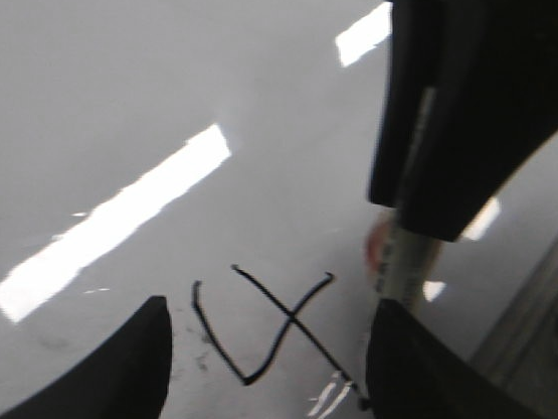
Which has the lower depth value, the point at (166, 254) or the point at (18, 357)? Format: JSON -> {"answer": "point at (18, 357)"}
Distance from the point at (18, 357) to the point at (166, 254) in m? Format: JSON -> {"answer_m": 0.077}
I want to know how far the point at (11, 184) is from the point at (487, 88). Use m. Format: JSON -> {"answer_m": 0.226}
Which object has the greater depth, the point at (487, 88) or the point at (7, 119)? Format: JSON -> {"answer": "point at (7, 119)"}
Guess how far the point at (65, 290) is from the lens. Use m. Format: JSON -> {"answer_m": 0.233}
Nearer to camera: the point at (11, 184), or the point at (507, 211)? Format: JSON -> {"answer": "point at (11, 184)"}
